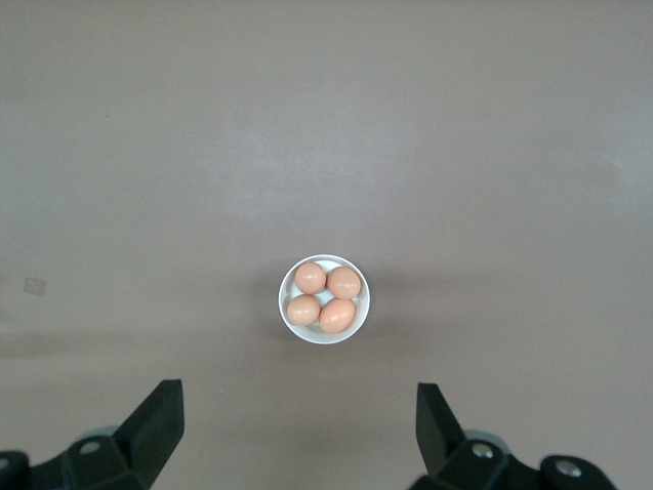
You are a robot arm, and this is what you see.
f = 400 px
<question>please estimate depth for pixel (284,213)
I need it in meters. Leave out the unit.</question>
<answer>0.559</answer>
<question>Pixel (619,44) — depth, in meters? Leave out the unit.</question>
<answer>0.544</answer>
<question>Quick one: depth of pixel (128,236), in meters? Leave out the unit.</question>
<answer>0.559</answer>
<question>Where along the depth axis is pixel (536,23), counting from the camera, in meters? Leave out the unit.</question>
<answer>0.541</answer>
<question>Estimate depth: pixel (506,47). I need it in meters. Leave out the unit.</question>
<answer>0.543</answer>
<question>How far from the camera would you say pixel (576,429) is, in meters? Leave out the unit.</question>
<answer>0.589</answer>
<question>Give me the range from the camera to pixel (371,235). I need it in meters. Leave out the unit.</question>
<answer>0.563</answer>
